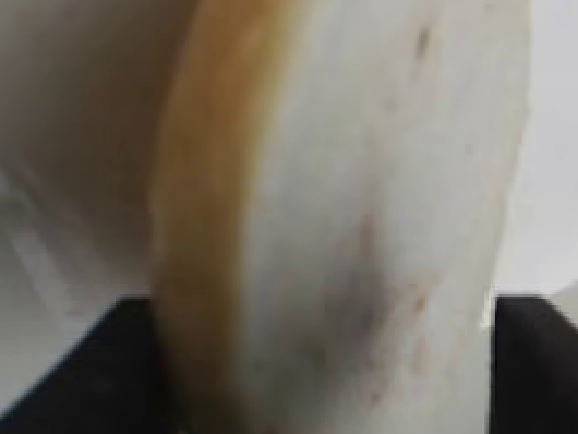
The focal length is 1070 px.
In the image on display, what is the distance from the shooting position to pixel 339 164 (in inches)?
4.48

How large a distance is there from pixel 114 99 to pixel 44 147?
0.037 ft

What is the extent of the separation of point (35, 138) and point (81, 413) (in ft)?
0.199

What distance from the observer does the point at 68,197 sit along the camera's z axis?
0.498 ft

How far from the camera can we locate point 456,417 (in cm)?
21.5

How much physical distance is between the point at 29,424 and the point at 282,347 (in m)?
0.031

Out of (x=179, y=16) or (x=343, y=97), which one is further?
(x=179, y=16)

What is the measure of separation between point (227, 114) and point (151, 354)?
0.081 feet

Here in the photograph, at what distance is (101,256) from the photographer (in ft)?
0.527

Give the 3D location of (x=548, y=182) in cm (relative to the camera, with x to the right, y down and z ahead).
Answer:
(5.1, -0.7, 21.0)

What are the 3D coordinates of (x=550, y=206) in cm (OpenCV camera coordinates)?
(5.3, -0.2, 21.5)

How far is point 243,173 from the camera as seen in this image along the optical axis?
0.336 ft

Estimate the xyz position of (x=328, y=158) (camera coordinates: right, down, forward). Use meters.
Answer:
(0.004, -0.006, 0.112)

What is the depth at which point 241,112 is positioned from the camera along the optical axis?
0.102m

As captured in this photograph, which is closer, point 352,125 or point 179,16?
point 352,125

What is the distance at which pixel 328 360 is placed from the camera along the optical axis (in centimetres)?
12.3

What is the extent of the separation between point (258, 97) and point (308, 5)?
0.035ft

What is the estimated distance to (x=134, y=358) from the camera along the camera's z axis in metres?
0.102

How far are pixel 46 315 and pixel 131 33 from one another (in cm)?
4.6

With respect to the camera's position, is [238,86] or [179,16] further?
[179,16]

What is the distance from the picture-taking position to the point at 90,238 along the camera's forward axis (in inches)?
6.22
